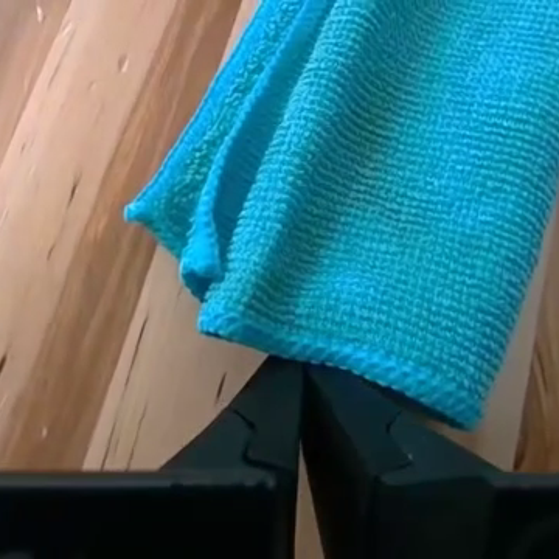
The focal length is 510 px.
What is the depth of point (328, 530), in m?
0.081
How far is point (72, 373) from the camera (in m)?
0.103
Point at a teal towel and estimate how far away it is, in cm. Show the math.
Pixel: (345, 202)
Endpoints: (207, 97), (549, 215)
Size in the image = sqrt((549 - 207)**2 + (215 - 97)**2) = 362 px
True size ~ 7.5 cm
Depth = focal length * true size / size in the image = 510 * 7.5 / 362 = 10.6 cm
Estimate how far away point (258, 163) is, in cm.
10.5
